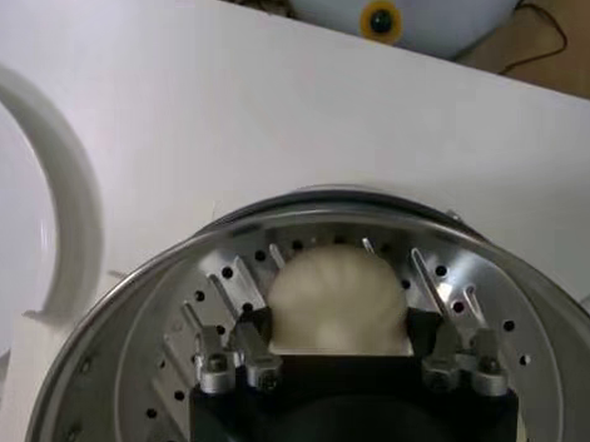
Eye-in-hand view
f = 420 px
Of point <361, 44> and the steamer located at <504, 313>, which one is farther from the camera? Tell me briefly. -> point <361, 44>
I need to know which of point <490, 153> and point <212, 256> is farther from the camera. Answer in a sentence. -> Point <490, 153> is the more distant one.
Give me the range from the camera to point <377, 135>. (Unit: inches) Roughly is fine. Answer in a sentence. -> Point <377, 135> sits about 15 inches away.
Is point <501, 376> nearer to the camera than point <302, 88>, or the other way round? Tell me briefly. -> Closer: point <501, 376>
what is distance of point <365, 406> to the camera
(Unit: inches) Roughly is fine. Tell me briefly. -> Close to 5 inches.
